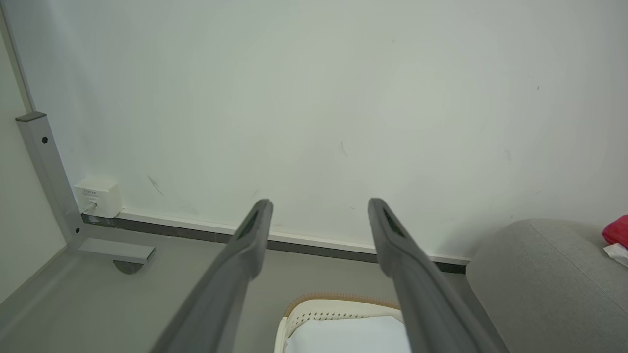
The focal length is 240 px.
<question>Is the gap between the camera and pixel <555, 267> smaller than 90 centimetres? Return a boolean.</question>
<answer>true</answer>
<question>What's the straight distance from pixel <555, 267> over to pixel <405, 296>? I need it in cm.</question>
<answer>61.5 centimetres</answer>
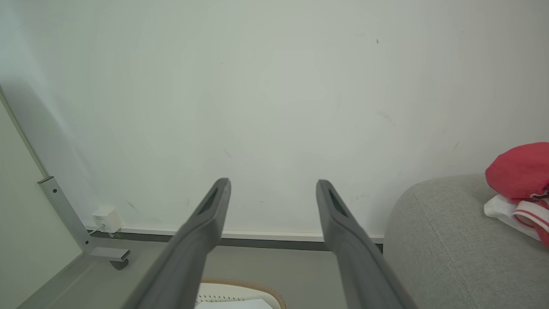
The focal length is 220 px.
<question>Is the gap between the camera and pixel <468, 11> smaller than 30 centimetres? Return a boolean.</question>
<answer>false</answer>
<question>What's the straight distance from pixel <453, 15> over to pixel <135, 220>? I need it in cm.</question>
<answer>117.0 centimetres</answer>
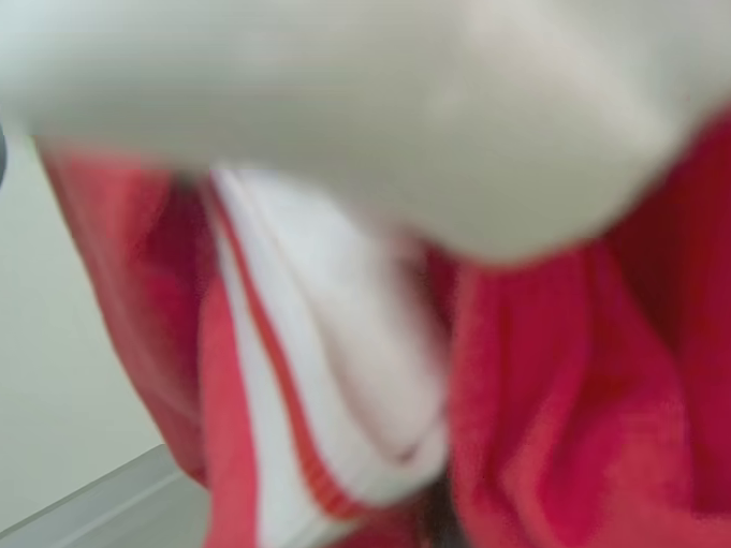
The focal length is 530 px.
<question>Is the gap between the camera and pixel <89, 420> smaller than 40 centimetres? Return a boolean.</question>
<answer>false</answer>
<question>What's the straight distance from pixel <89, 420> over to pixel <126, 508>? I need it in cm.</question>
<answer>15.6 centimetres</answer>
